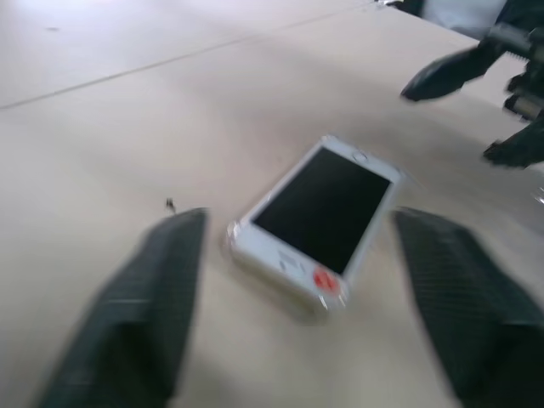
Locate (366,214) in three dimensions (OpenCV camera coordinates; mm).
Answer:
(49, 5, 175)

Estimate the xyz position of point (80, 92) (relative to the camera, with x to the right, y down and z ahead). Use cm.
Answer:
(-12.1, -7.1, 20.9)

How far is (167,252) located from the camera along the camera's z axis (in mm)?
71

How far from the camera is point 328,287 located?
0.440 feet

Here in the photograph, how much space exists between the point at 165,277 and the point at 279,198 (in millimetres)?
107

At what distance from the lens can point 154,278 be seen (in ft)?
0.211

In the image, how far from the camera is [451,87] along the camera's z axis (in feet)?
0.745

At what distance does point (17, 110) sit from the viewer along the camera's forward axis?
187 millimetres

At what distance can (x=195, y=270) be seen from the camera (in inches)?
3.53

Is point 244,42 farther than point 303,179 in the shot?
Yes

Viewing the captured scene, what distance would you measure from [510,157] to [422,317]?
152mm

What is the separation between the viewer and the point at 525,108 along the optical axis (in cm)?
21.2

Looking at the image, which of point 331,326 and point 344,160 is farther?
point 344,160

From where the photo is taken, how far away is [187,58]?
267 millimetres

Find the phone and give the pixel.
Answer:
[319,212]

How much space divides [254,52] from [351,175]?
0.169m

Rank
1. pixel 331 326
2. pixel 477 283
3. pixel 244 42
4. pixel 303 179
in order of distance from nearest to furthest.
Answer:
1. pixel 477 283
2. pixel 331 326
3. pixel 303 179
4. pixel 244 42
